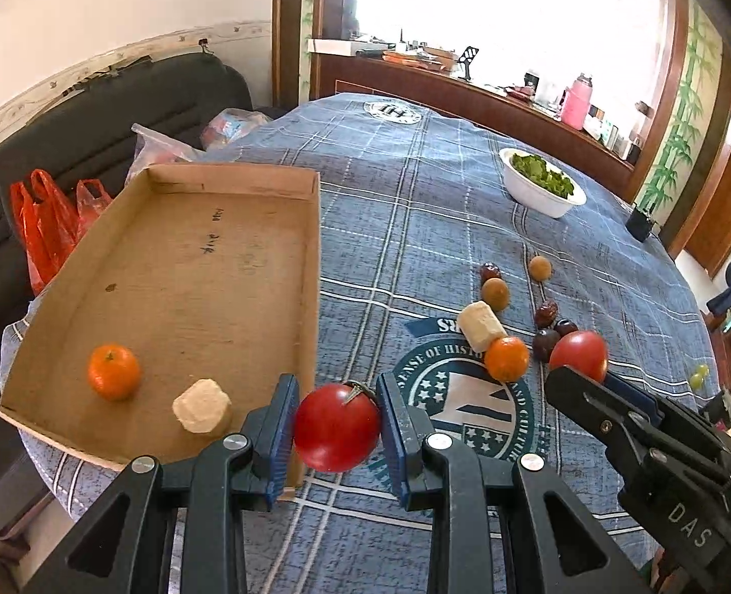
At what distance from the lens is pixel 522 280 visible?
0.969 feet

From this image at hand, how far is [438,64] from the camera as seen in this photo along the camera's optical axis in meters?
0.81

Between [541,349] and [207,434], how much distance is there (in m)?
0.24

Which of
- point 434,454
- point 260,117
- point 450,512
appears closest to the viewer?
point 450,512

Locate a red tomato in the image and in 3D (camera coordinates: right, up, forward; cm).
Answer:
(337,427), at (-0.9, -4.2, 9.6)

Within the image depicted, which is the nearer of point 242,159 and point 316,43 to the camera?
point 242,159

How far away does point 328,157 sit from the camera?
37.1cm

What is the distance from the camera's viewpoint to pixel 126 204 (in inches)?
9.57

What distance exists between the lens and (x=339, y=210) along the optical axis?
12.84 inches

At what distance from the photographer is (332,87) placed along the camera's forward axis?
1.03 m

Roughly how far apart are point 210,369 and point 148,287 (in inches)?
3.86

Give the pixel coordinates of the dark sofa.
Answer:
(22, 146)

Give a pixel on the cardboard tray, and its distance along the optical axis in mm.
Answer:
[210,273], 231 mm

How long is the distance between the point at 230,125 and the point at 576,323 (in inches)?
39.89

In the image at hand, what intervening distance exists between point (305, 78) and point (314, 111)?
3.240 ft

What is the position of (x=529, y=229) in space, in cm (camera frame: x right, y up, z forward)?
(21.8, 8.8, 36.7)

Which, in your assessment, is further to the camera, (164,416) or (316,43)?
(316,43)

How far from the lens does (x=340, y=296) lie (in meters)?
0.25

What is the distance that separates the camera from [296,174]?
12.13 inches

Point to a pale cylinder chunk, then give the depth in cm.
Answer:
(202, 406), 14.1 cm

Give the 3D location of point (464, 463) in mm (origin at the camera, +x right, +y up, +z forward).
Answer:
(26, -42, 69)
